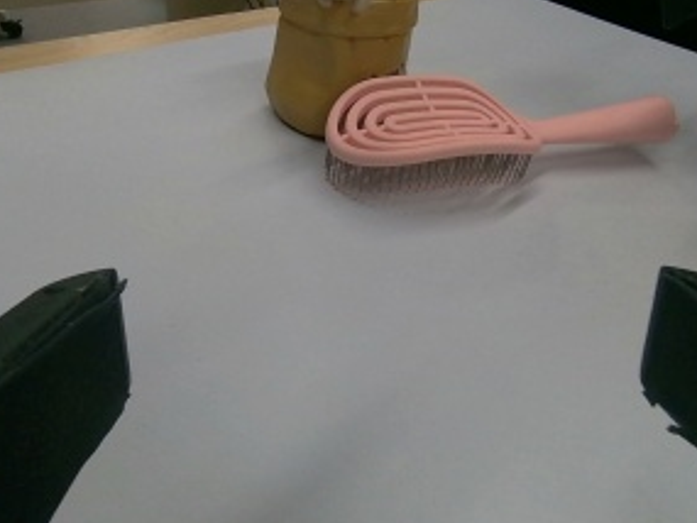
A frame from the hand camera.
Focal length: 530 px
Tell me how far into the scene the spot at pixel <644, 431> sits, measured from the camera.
190 millimetres.
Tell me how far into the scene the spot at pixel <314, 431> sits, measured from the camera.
171 millimetres.
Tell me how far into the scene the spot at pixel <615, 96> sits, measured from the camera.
425 millimetres.
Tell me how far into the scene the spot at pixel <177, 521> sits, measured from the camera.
145 millimetres.
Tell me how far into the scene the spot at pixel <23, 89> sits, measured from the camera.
314 millimetres.
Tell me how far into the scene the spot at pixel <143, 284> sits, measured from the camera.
208 millimetres.
